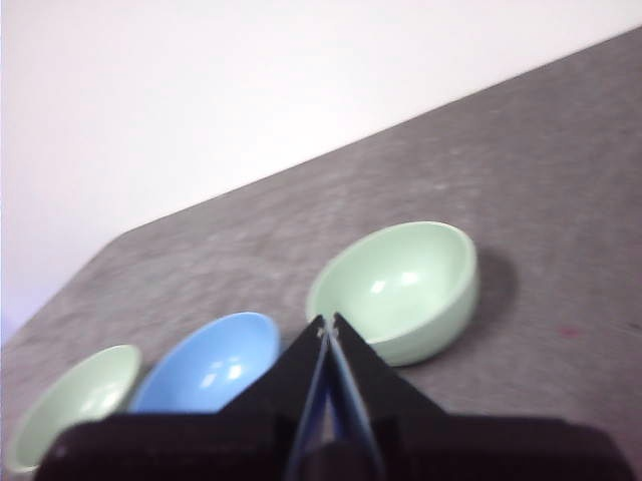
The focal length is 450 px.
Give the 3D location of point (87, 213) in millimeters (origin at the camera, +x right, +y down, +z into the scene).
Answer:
(-556, -58, 1048)

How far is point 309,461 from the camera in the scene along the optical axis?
6.3cm

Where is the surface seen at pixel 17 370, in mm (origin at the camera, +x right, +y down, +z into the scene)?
(-488, 206, 710)

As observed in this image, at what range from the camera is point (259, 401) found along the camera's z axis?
8.3cm

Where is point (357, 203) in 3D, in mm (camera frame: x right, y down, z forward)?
(39, -48, 610)

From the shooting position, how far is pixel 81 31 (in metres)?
0.80

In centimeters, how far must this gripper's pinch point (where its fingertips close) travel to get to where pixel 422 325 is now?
14.7

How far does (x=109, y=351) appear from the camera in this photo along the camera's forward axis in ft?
1.56

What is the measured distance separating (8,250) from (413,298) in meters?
1.12

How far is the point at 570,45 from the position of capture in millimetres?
647

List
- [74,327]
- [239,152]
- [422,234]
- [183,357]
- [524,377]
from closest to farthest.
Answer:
[524,377], [422,234], [183,357], [74,327], [239,152]

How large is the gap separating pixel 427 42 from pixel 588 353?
547mm

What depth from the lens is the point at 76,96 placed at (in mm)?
874

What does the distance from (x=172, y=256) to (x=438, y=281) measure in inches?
21.75

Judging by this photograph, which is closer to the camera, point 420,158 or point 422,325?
point 422,325

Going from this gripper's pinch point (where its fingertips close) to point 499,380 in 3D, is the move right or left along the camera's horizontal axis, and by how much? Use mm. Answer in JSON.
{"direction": "right", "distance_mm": 111}

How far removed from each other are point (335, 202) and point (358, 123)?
21.1 cm

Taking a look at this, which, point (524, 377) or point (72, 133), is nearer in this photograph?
point (524, 377)

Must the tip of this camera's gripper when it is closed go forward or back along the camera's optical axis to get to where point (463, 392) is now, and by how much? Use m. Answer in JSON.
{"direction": "forward", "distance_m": 0.167}

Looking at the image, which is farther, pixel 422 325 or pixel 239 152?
pixel 239 152

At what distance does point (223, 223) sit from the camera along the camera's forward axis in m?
0.80

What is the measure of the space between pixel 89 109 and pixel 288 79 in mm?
414

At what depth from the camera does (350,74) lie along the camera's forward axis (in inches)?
29.12

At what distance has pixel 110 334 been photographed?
2.130 ft

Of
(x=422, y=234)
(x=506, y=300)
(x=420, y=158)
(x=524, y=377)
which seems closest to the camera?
(x=524, y=377)

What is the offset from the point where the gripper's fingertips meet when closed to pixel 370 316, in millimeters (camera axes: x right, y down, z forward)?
(37, 42, 261)

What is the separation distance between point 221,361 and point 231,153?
54.4 centimetres
